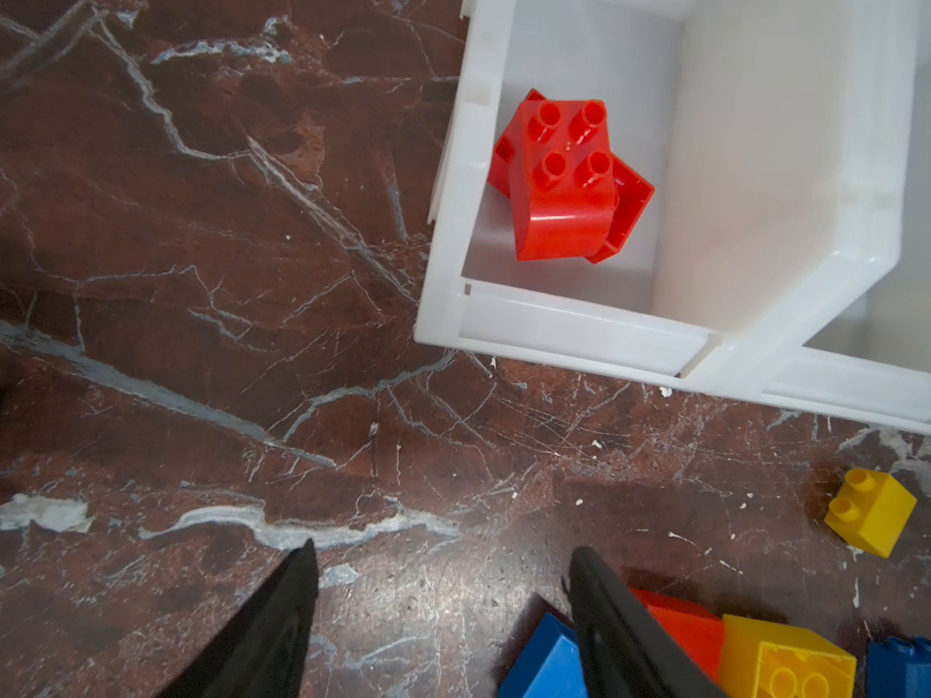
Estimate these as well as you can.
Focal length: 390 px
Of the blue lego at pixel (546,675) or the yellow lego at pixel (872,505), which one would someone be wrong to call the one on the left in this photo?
the yellow lego
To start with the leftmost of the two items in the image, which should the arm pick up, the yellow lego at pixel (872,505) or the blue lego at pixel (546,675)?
the blue lego
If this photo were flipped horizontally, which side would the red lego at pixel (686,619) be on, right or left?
left
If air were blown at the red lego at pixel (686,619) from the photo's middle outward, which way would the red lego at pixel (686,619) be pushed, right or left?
right
